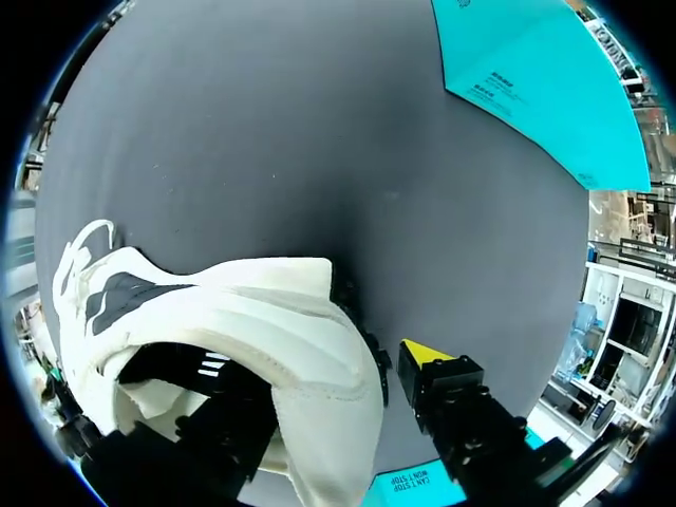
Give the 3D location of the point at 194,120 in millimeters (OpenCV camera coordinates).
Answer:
(-113, -100, 105)

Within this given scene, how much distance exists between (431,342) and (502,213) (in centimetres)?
12.5

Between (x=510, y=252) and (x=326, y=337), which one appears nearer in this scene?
(x=326, y=337)

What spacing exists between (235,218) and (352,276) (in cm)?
8.4

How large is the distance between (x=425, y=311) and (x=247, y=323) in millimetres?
128

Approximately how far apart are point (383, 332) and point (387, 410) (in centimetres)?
8.7

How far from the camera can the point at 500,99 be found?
0.114m

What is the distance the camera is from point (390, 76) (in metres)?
0.123

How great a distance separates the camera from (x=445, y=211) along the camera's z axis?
14.6cm

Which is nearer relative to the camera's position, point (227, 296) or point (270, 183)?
point (227, 296)

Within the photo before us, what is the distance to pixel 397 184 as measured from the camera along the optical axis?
0.452ft

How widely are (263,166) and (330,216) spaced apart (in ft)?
0.175

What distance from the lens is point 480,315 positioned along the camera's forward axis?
16.7 centimetres

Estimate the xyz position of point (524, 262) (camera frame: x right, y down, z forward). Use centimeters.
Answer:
(16.8, 0.2, 17.0)

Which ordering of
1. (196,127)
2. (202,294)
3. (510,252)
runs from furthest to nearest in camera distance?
1. (510,252)
2. (196,127)
3. (202,294)

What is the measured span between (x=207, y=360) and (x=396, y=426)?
183mm

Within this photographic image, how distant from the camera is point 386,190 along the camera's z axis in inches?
5.39

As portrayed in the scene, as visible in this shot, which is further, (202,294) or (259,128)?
(259,128)

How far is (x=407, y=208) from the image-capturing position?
141mm

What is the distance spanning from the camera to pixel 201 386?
3.65 inches

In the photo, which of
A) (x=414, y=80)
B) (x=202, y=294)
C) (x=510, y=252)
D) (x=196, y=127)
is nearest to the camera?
(x=202, y=294)

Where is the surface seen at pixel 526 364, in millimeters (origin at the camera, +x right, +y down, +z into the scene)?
(231, 139, 202)

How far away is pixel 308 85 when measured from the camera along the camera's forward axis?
11.6 cm
